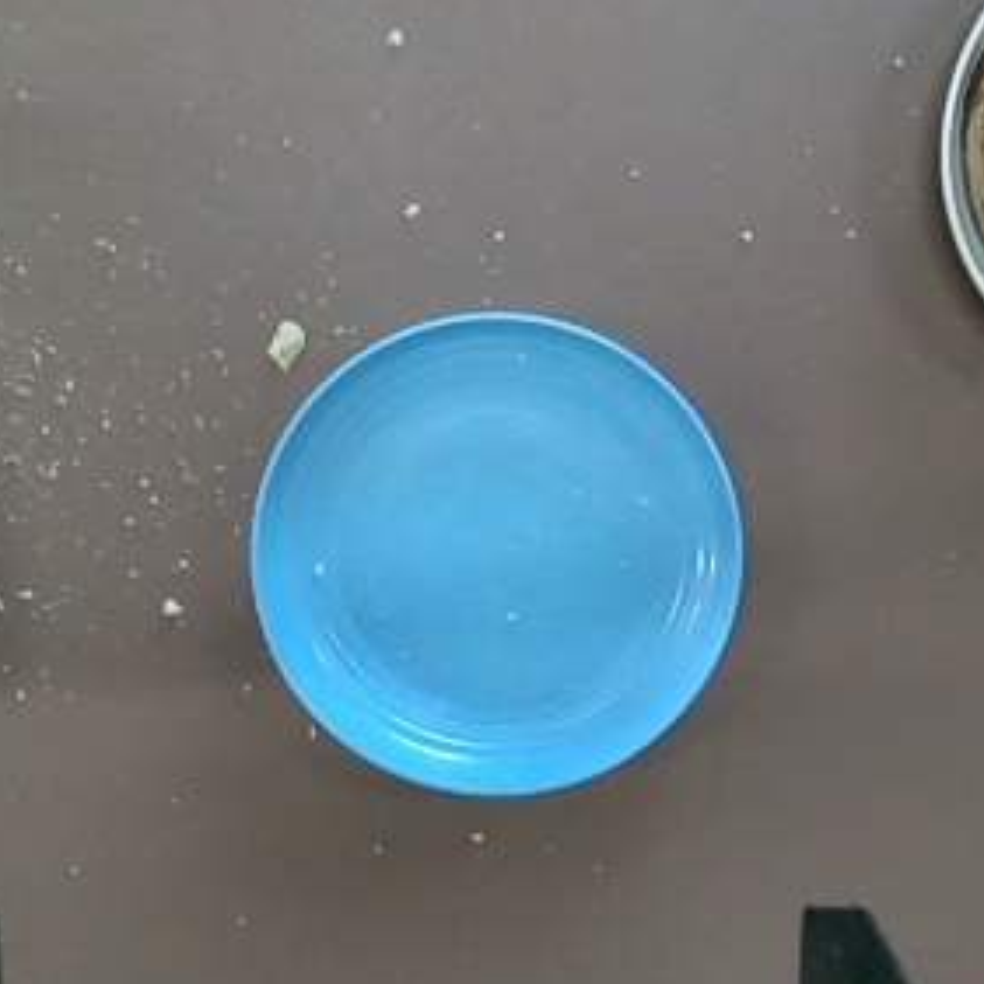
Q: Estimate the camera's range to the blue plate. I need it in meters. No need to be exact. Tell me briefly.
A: Somewhere near 0.56 m.
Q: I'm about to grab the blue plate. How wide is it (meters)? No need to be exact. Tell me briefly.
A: The blue plate: about 0.20 m.
